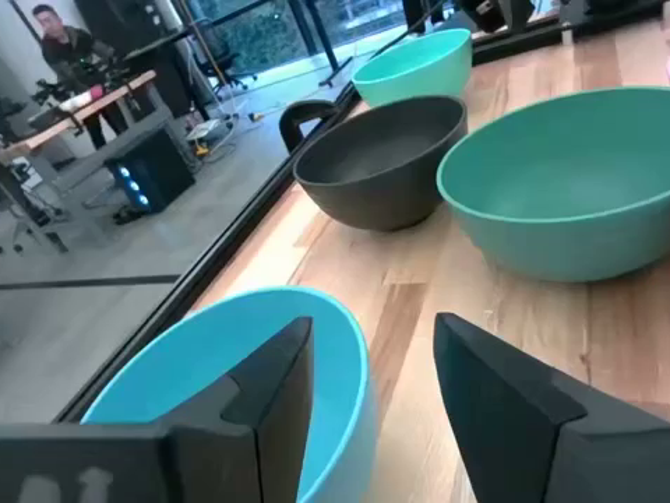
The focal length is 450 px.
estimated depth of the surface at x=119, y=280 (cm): 272.5
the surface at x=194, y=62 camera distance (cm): 405.8
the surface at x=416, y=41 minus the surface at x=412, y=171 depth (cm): 29.6
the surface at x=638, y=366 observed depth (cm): 21.3
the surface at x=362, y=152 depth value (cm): 44.2
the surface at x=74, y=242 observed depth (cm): 365.3
